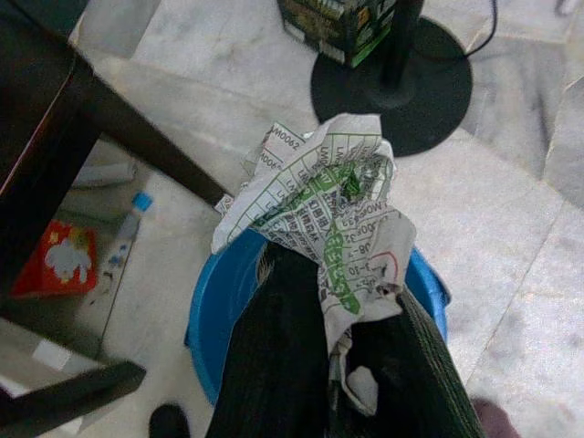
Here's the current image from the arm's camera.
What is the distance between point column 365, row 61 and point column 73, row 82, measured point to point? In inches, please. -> Just about 20.9 inches.
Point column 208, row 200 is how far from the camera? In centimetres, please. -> It's 61.2 centimetres away.
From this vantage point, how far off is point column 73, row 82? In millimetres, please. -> Roughly 270 millimetres from the viewpoint.
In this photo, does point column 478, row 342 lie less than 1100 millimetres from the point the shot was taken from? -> Yep.
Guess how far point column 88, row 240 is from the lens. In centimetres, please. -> The depth is 68.6 centimetres.
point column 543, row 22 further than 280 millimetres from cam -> Yep.
